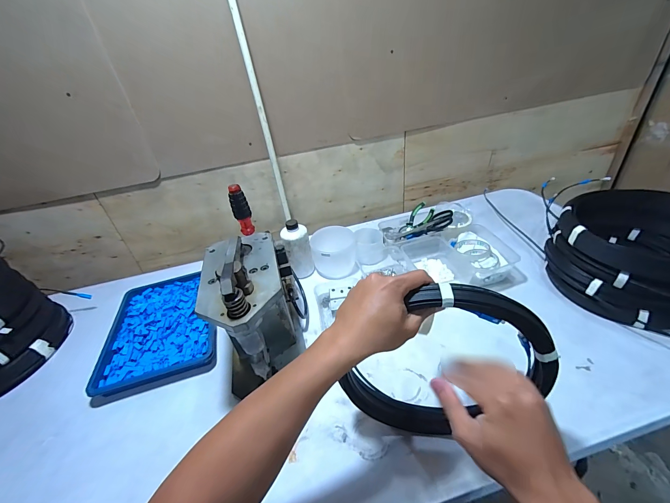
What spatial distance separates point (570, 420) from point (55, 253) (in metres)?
1.355

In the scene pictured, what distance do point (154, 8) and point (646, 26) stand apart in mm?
1513

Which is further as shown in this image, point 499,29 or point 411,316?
point 499,29

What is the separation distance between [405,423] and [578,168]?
4.534 feet

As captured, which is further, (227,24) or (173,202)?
(173,202)

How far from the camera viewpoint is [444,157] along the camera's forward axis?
1.102 m

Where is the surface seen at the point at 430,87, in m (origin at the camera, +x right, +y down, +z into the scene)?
(0.307, -0.528, 0.949)

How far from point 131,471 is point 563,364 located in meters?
0.771

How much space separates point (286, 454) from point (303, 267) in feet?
1.753

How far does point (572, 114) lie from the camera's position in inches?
43.66

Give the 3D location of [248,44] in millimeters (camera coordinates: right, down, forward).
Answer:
(-217, -519, 737)

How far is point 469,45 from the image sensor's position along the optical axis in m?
0.913

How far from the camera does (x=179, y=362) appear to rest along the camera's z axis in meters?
0.615

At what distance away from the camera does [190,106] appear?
0.821 meters

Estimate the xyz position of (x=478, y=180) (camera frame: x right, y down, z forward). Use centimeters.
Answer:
(57.4, -28.4, 117.3)

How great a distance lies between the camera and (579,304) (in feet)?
2.031

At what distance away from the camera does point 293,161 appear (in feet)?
3.150

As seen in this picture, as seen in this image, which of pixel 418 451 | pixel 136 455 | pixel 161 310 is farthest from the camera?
pixel 161 310

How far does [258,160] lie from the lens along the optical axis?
0.926 meters

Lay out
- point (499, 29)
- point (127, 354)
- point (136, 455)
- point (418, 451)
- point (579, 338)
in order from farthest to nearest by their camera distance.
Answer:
point (499, 29)
point (127, 354)
point (579, 338)
point (136, 455)
point (418, 451)

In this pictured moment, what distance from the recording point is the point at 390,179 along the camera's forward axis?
1093 mm

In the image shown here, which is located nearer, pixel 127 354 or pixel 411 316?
pixel 411 316

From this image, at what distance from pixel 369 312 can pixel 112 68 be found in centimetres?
85.6
